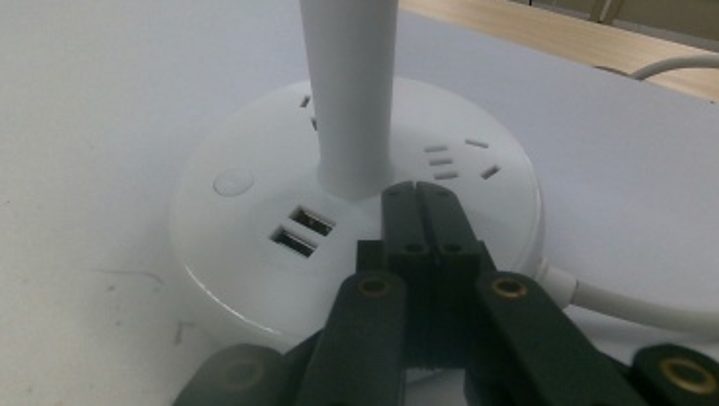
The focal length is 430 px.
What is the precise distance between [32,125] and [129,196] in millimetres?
76

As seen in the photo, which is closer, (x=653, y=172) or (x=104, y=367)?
(x=104, y=367)

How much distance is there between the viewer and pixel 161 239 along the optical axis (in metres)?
0.15

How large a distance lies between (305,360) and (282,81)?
181 mm

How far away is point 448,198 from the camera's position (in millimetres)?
100

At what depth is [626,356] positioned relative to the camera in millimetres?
122

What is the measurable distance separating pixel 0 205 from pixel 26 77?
3.81 inches

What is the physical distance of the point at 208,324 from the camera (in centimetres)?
11.2

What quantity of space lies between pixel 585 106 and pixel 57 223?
232 mm

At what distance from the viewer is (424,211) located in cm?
9.3

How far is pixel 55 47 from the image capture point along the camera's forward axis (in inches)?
9.69

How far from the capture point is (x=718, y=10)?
103.9cm

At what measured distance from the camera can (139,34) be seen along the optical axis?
25.5 centimetres

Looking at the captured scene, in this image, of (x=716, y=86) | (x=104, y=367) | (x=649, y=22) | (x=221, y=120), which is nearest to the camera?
(x=104, y=367)

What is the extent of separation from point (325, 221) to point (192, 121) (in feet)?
0.37

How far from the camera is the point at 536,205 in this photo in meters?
0.12

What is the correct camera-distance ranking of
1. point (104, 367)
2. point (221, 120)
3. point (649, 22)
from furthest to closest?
point (649, 22) → point (221, 120) → point (104, 367)

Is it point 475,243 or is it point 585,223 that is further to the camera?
point 585,223

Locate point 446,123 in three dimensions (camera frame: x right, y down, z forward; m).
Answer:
(0.031, -0.028, 0.147)

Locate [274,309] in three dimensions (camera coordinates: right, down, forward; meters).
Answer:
(-0.020, 0.026, 0.103)

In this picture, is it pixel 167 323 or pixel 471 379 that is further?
pixel 167 323

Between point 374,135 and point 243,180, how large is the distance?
4.5 cm

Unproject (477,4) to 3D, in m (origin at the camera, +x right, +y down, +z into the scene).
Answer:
(0.092, -0.155, 0.323)
